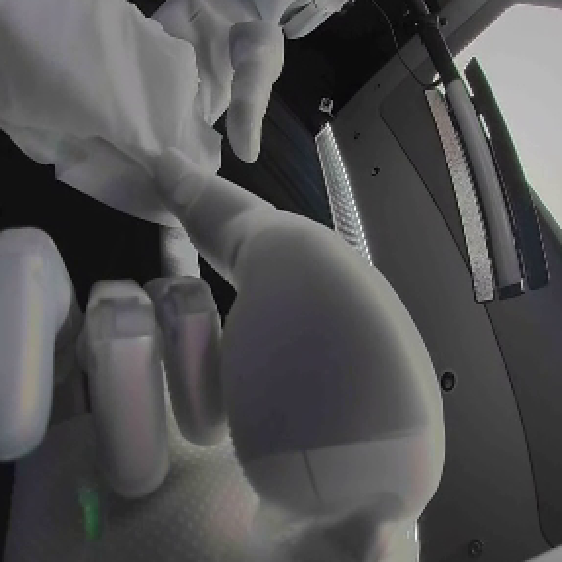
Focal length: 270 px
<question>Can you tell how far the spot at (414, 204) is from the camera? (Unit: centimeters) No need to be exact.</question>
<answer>Approximately 166 centimeters.</answer>
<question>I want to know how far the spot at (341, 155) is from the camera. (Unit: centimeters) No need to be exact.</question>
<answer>Approximately 232 centimeters.</answer>
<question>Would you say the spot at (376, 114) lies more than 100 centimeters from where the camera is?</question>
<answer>Yes.</answer>
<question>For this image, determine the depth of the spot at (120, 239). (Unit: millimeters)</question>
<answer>Approximately 586 millimeters.</answer>
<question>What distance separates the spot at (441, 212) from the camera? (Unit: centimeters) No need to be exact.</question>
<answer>Approximately 150 centimeters.</answer>
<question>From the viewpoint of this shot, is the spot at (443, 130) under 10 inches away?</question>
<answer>No.</answer>
